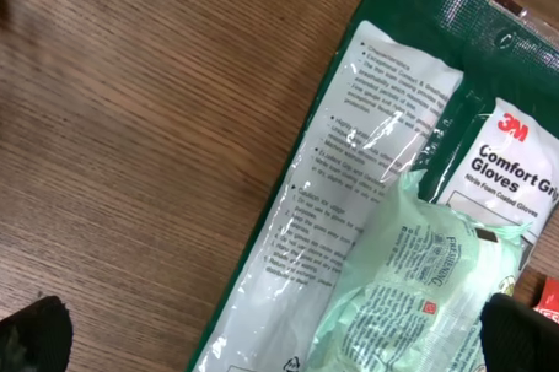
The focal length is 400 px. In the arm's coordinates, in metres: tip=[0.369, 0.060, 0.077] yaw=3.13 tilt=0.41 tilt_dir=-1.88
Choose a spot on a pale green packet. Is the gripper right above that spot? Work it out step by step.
Pale green packet: pixel (429, 264)
Where the gripper would land: (252, 239)
Error right in the picture ≈ 0.065 m
Error up in the picture ≈ -0.002 m
Picture right, in the arm's axes = (cos(yaw), sin(yaw)) = (cos(3.13), sin(3.13)) = (-1.000, 0.012)
Picture up, in the arm's axes = (-sin(yaw), cos(yaw)) = (-0.012, -1.000)
Move = error right * picture right + error up * picture up = 0.065 * (-1.000, 0.012) + (-0.002) * (-0.012, -1.000) = (-0.065, 0.003) m
New position = tip + move = (0.369, 0.060) + (-0.065, 0.003) = (0.304, 0.063) m
Distance to move = sqrt((-0.065)^2 + 0.003^2) = 0.065 m
Lined up (within 0.02 m)? 0.065 >= 0.02, so no
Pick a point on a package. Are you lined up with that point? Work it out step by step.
Package: pixel (440, 53)
Where the gripper would land: (252, 239)
Error right in the picture ≈ 0.084 m
Error up in the picture ≈ 0.086 m
Picture right, in the arm's axes = (cos(yaw), sin(yaw)) = (cos(3.13), sin(3.13)) = (-1.000, 0.012)
Picture up, in the arm's axes = (-sin(yaw), cos(yaw)) = (-0.012, -1.000)
Move = error right * picture right + error up * picture up = 0.084 * (-1.000, 0.012) + 0.086 * (-0.012, -1.000) = (-0.085, -0.085) m
New position = tip + move = (0.369, 0.060) + (-0.085, -0.085) = (0.284, -0.025) m
Distance to move = sqrt((-0.085)^2 + (-0.085)^2) = 0.120 m
Lined up (within 0.02 m)? 0.120 >= 0.02, so no
